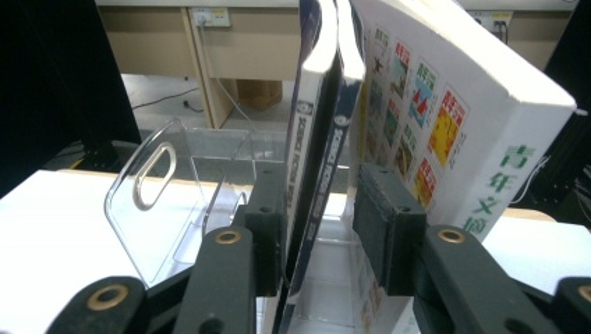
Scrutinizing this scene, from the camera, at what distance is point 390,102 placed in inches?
7.78

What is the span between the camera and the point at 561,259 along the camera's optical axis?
34.7 cm

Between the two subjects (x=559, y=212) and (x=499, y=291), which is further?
(x=559, y=212)

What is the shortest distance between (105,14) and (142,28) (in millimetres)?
191

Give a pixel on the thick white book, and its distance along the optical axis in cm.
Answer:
(446, 118), 13.1 cm

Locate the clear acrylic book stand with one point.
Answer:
(167, 202)

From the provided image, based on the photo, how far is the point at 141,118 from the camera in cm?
194.0

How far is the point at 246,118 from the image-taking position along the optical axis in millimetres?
1909

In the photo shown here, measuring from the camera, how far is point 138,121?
1.910 metres

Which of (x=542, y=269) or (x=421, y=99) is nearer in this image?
(x=421, y=99)

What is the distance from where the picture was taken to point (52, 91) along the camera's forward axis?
1357 mm

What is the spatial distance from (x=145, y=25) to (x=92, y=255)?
4.834ft

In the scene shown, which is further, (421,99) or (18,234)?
(18,234)

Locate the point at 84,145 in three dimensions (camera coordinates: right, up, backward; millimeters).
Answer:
(-1023, 107, -1457)

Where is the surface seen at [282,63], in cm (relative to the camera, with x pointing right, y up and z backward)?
(-6.6, 51.9, -150.5)

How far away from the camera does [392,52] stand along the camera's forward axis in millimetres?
185

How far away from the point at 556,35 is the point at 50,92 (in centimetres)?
217.5

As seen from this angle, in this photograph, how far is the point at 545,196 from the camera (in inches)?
49.85

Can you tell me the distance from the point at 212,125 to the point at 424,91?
1758 millimetres

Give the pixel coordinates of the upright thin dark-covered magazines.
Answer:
[317,139]
